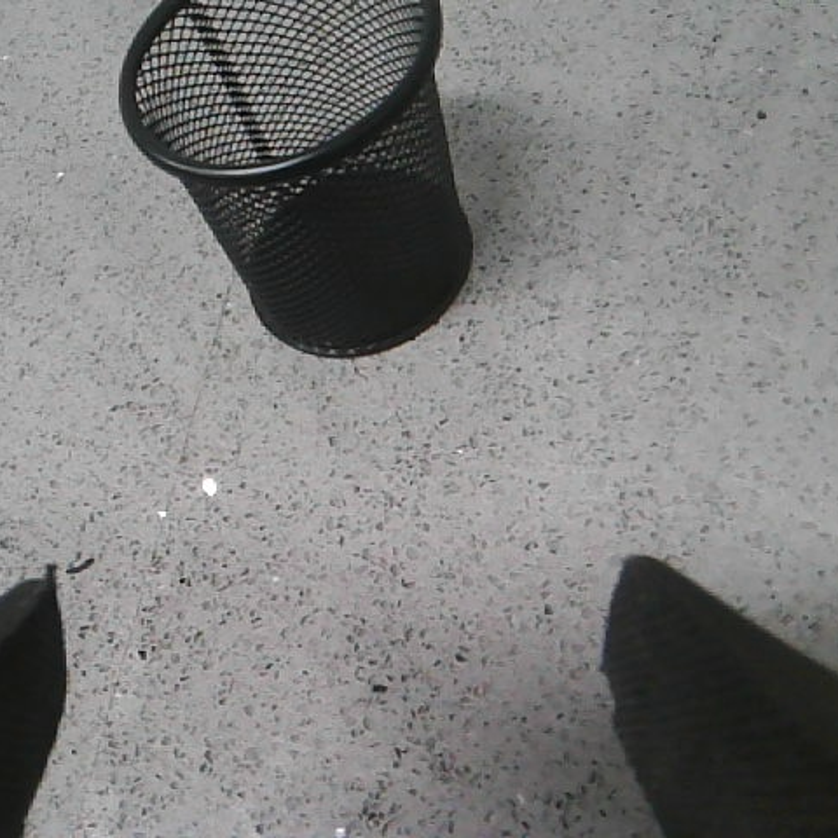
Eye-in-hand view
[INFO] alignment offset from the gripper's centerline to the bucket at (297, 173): left: 1 cm; up: 5 cm
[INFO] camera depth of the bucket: 21 cm
